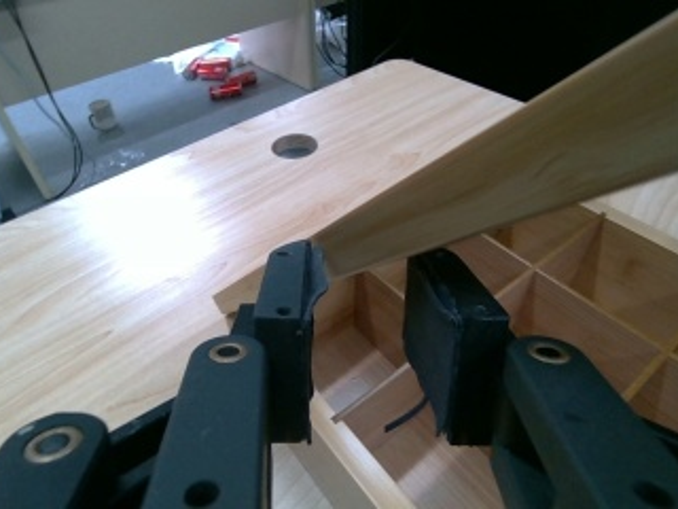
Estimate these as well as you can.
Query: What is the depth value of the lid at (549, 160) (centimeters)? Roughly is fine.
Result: 6
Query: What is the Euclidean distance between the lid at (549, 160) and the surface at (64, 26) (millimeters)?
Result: 1604
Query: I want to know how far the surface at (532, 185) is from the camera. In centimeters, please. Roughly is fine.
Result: 6
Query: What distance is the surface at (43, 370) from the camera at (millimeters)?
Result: 298
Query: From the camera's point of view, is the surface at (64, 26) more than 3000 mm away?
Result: No
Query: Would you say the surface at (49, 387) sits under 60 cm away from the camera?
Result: Yes
